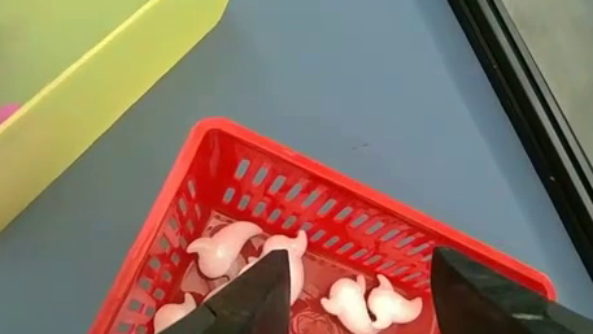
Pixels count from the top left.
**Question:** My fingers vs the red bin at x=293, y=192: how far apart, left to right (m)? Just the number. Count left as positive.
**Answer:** 0.020

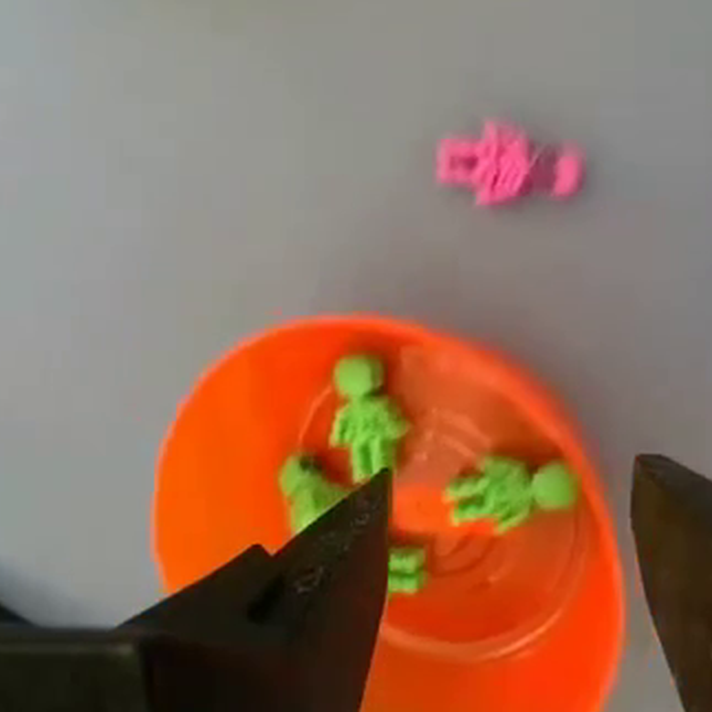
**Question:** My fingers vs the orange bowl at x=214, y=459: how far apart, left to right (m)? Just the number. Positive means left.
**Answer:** 0.064

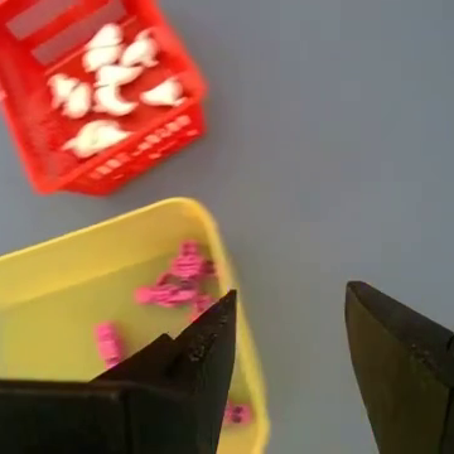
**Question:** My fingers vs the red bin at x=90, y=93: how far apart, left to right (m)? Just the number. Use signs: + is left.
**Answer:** 0.124

